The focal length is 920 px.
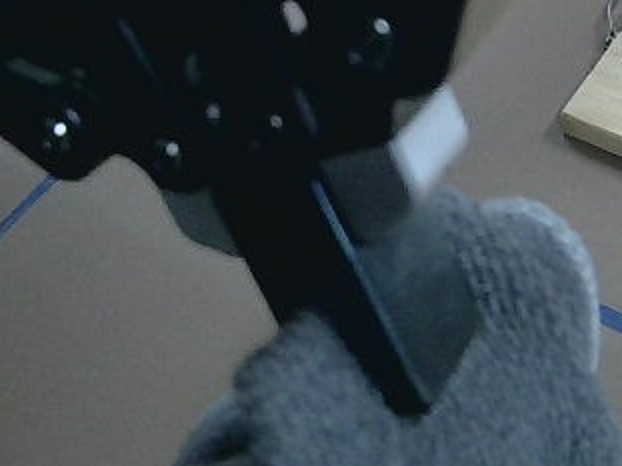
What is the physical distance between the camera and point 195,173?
0.135 m

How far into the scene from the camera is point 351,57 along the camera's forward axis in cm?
11.3

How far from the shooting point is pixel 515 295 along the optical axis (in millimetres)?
159

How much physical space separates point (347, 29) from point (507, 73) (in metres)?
0.457

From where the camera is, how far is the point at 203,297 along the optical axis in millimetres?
502

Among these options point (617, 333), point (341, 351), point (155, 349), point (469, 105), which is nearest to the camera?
point (341, 351)

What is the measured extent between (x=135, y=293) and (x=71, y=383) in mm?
58

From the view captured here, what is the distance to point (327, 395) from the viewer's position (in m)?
0.142

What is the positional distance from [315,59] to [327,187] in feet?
0.065

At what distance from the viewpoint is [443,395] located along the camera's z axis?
152mm

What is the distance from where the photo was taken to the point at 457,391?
0.505ft

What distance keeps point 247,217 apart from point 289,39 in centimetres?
3.1

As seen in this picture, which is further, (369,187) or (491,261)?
(491,261)

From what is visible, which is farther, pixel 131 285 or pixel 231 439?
pixel 131 285

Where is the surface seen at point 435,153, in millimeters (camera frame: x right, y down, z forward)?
(17, -11, 127)

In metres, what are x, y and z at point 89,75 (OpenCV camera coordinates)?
(-0.032, -0.023, 0.131)

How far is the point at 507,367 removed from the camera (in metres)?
0.158

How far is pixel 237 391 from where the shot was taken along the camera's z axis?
143 millimetres

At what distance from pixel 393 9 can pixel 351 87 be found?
0.014 m

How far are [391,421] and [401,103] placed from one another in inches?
2.21

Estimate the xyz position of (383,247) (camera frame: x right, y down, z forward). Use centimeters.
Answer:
(1.1, 0.2, 13.7)

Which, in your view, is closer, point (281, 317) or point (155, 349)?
point (281, 317)

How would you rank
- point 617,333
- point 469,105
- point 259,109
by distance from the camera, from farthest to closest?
1. point 469,105
2. point 617,333
3. point 259,109
